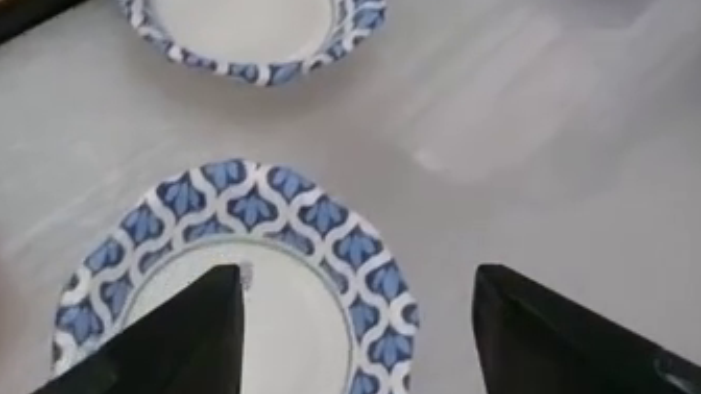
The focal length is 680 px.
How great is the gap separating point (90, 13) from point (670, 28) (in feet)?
1.520

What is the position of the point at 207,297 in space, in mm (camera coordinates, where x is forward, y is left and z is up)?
(91, 20, -14)

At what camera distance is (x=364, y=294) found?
1.271 feet

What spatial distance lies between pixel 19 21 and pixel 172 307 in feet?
1.401

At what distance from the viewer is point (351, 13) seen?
0.479 metres

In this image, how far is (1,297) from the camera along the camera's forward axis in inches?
14.60

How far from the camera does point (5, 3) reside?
0.442m

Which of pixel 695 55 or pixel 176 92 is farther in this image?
pixel 695 55

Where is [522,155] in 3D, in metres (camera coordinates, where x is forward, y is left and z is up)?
(0.490, -0.121, 0.030)

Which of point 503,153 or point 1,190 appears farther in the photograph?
point 503,153

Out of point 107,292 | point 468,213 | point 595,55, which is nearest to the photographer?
point 107,292

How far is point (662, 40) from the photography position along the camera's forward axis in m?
0.568

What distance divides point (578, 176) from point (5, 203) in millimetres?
383

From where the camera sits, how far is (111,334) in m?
0.357

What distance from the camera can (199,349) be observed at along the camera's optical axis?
7.6cm

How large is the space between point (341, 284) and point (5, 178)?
0.216 meters

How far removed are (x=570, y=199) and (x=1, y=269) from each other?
37.2 centimetres

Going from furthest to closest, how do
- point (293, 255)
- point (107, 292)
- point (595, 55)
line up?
point (595, 55), point (293, 255), point (107, 292)

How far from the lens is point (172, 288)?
388mm

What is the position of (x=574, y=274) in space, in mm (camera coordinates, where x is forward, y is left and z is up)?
(459, -146, -50)

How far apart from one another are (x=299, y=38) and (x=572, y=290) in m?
0.256

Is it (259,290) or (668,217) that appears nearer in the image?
(259,290)

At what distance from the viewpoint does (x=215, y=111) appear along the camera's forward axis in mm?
451
